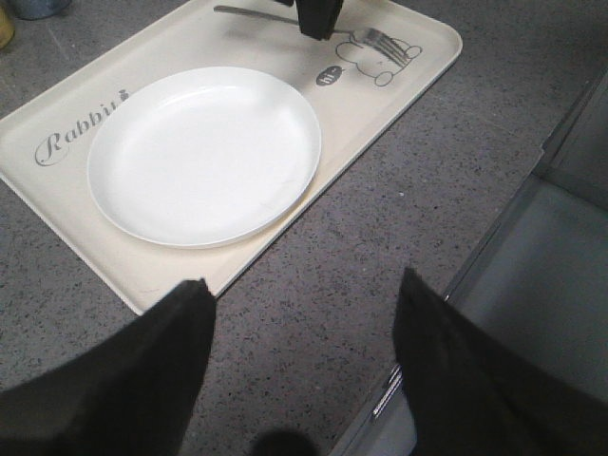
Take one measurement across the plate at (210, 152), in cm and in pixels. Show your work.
Real span ~ 18.2 cm
Edge pixels: (88, 157), (318, 157)
Apparent span = 318 - 88 = 230 px
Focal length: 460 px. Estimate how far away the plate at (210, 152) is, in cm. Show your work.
Distance = focal length * real span / apparent span = 460 * 18.2 / 230 = 36.4 cm
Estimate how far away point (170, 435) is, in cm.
9.4
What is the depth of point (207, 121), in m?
0.41
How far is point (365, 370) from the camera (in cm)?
28.7
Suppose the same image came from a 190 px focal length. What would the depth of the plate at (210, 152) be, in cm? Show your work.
Distance = focal length * real span / apparent span = 190 * 18.2 / 230 = 15.0 cm
